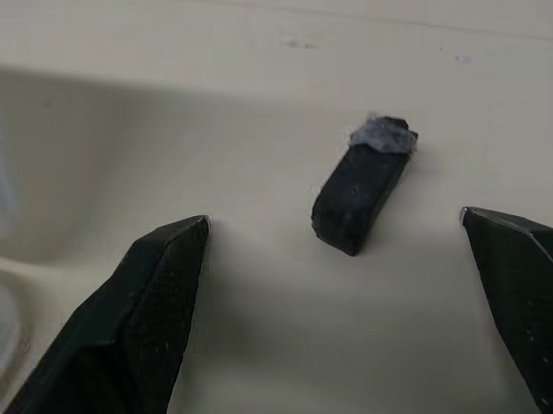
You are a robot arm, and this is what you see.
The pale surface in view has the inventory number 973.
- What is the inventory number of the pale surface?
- The pale surface's inventory number is 973.
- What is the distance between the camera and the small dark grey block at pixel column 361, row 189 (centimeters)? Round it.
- 9 cm
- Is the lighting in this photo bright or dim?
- Dim
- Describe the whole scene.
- A small dark block with a greyish, fuzzy-looking patch near one end rests on a pale surface. Two black gripper fingers reach in from the lower left and the right. Part of a whitish object shows at the left edge, and soft shadows fall across the surface.
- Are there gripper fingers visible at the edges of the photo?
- Yes, on both sides.
